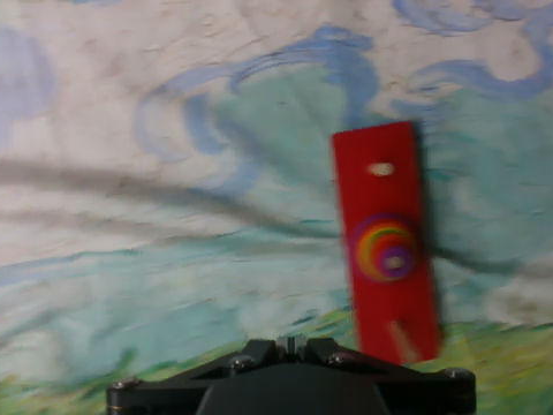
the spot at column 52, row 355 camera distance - 42.5cm
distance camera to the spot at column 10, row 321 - 42.5cm
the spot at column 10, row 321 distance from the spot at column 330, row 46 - 32.7cm
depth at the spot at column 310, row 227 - 39.3cm
